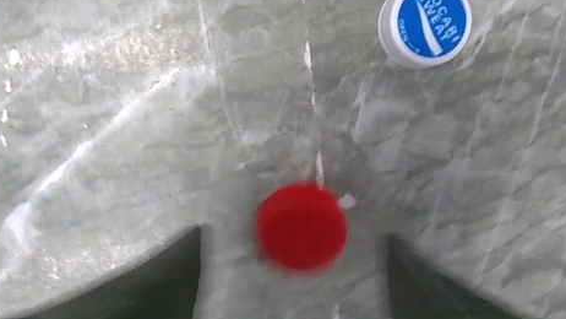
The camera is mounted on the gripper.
Horizontal direction for moving the white cap located at (426, 15) to the red cap located at (300, 220)? (left/right)
1: right
2: left

2

Take the white cap located at (426, 15) as the reference point: in the frame, is the red cap located at (300, 220) up or down from it?
1: up
2: down

2

If the camera-carrying gripper advances 11 centimeters, do the fingertips travel past the point even with the white cap located at (426, 15)?
1: Yes
2: No

1

